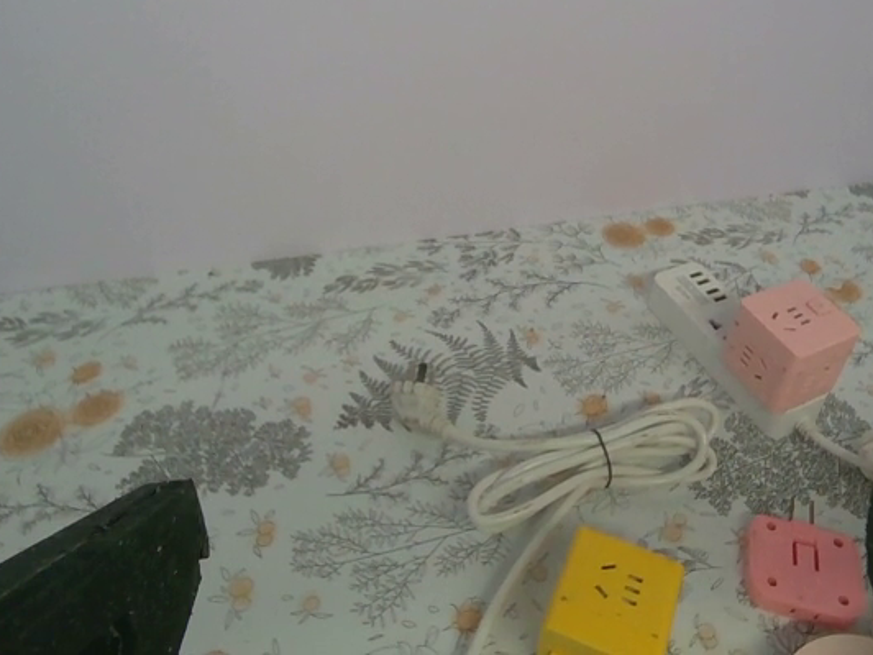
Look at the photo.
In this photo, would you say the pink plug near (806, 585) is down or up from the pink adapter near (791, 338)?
down

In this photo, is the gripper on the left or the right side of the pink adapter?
left

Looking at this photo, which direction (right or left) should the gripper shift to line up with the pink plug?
right

